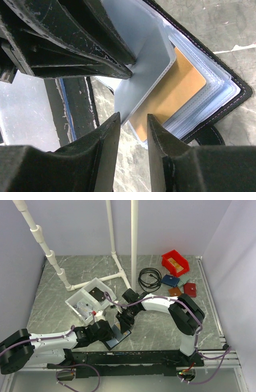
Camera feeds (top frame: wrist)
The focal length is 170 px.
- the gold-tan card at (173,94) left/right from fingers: 32 millimetres right
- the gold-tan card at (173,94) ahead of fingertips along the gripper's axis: 6 millimetres
